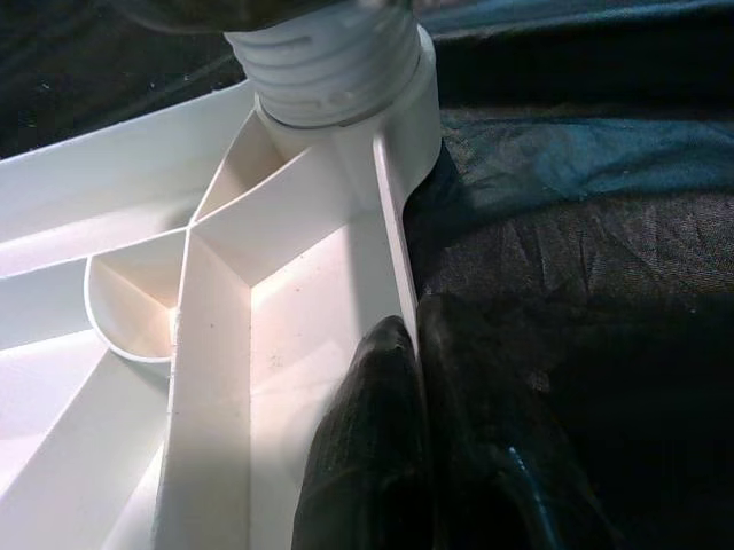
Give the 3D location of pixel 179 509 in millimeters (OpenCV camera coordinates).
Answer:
(-39, 46, 91)

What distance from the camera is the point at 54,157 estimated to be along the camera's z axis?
7.03 inches

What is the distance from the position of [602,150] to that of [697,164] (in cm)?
2.4

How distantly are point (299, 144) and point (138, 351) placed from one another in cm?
7.5

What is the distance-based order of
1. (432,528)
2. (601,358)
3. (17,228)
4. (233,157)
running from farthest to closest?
(17,228) → (233,157) → (601,358) → (432,528)

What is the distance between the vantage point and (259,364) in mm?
134

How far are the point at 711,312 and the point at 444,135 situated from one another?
0.305ft

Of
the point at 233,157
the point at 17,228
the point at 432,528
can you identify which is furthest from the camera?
the point at 17,228

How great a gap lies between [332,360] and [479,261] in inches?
1.86

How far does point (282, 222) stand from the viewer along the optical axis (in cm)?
14.1

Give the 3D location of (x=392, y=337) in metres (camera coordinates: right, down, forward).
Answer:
(0.003, 0.011, 0.080)

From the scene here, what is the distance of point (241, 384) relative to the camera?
0.418 ft

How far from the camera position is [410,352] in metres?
0.079

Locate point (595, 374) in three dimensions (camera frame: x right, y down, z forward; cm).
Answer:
(4.9, 2.2, 10.3)

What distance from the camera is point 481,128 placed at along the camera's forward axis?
150 millimetres

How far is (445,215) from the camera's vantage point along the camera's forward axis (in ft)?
0.442

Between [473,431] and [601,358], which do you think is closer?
[473,431]

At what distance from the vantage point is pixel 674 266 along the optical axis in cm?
11.1

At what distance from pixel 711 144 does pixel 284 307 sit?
0.417 feet

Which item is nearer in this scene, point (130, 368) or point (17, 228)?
point (130, 368)

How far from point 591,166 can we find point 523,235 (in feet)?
0.097

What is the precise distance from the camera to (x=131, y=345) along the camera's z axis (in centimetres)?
13.0

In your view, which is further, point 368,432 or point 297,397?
point 297,397
